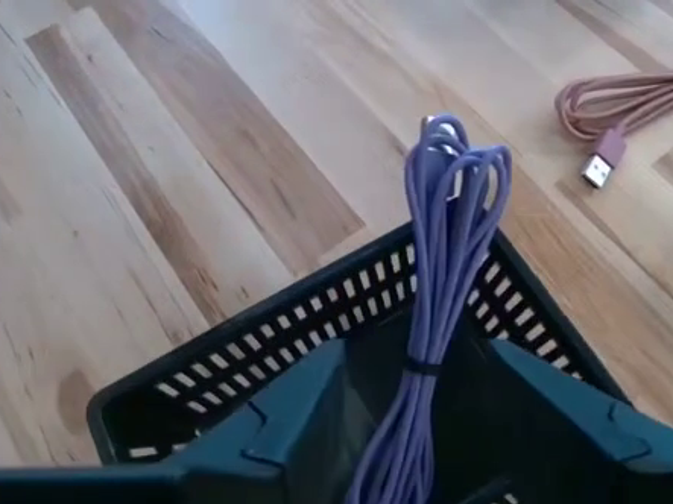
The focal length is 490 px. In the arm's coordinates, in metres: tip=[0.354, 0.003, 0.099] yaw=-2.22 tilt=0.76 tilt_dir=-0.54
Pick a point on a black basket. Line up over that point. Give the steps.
Black basket: at (260, 357)
Where the gripper would land: (425, 402)
Error right in the image ≈ -0.064 m
Error up in the image ≈ 0.018 m
Image right, in the arm's axes = (cos(yaw), sin(yaw)) = (cos(-2.22), sin(-2.22)) = (-0.605, -0.797)
Image up, in the arm's axes = (-sin(yaw), cos(yaw)) = (0.797, -0.605)
Move = error right * image right + error up * image up = -0.064 * (-0.605, -0.797) + 0.018 * (0.797, -0.605) = (0.053, 0.040) m
Target = tip + move = (0.354, 0.003) + (0.053, 0.040) = (0.407, 0.043) m
Length of the move = sqrt(0.053^2 + 0.040^2) = 0.066 m
Lined up to begin with (within 0.02 m)? 0.066 >= 0.02, so no
